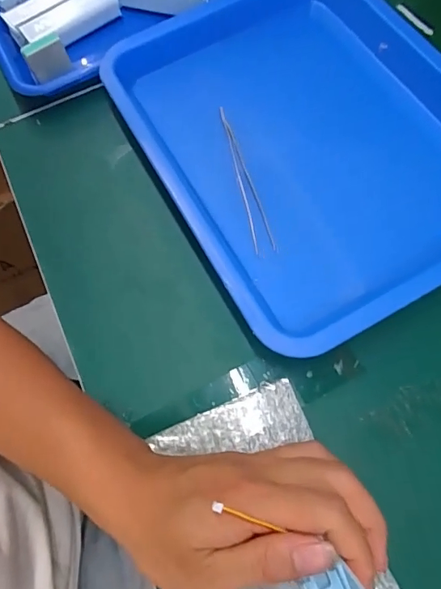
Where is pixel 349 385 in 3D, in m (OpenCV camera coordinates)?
(0.090, 0.062, 0.331)

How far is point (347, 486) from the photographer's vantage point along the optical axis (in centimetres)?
25.5

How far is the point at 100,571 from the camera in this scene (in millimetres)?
428

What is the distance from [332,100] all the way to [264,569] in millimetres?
421

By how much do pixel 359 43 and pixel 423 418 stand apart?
0.340 m

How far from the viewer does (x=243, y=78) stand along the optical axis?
0.460 metres

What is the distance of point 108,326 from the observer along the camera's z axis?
0.400 m

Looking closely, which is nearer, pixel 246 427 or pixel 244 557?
pixel 244 557

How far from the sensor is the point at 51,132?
411mm

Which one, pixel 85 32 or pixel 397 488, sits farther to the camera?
pixel 85 32

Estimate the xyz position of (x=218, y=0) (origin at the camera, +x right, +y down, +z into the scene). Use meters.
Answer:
(-0.003, -0.284, 0.417)

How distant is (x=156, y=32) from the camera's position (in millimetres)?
411

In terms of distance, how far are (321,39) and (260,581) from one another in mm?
445

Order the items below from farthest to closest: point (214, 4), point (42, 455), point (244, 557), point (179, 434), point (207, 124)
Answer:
point (207, 124), point (214, 4), point (179, 434), point (42, 455), point (244, 557)

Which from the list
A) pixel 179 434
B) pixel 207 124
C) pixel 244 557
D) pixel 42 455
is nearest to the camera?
pixel 244 557

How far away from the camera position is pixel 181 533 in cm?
23.6

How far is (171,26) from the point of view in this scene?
414mm

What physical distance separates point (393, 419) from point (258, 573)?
14.6cm

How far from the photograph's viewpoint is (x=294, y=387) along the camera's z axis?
0.332 m

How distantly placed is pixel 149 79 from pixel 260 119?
0.423ft

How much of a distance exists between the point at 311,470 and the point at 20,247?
80.8cm

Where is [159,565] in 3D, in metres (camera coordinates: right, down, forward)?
(-0.032, 0.135, 0.241)

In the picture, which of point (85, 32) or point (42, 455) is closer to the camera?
point (42, 455)
